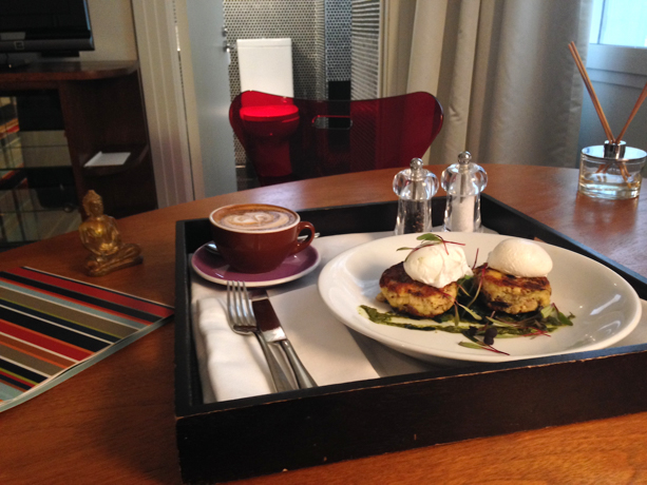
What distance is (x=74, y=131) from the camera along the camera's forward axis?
72.7 inches

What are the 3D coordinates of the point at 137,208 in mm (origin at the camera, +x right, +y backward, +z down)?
(-748, -2207, -138)

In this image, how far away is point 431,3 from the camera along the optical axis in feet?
6.59

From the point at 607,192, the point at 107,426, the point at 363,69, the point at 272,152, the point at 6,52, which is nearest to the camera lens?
the point at 107,426

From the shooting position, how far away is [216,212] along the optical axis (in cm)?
70

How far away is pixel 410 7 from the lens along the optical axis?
2.20 meters

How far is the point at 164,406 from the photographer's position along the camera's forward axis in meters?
0.45

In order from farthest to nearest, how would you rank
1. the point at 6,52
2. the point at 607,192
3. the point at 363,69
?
the point at 363,69 → the point at 6,52 → the point at 607,192

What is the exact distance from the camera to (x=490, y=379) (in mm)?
390

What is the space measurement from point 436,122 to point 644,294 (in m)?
0.97

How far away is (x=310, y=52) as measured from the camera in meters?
4.56

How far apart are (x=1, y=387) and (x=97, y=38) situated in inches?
73.8

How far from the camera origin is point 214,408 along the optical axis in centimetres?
35

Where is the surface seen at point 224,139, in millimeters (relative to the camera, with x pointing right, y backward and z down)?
(-577, -3191, -599)

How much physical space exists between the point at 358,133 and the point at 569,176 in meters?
0.55

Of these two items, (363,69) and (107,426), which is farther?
(363,69)

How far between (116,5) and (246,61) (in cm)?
246

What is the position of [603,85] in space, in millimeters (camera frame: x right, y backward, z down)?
(997, -1955, -559)

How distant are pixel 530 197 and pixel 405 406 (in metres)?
0.75

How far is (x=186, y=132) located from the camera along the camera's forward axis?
2.17 meters

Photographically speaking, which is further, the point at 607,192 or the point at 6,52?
the point at 6,52

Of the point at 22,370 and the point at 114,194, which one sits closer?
the point at 22,370

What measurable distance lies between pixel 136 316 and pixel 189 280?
0.27ft
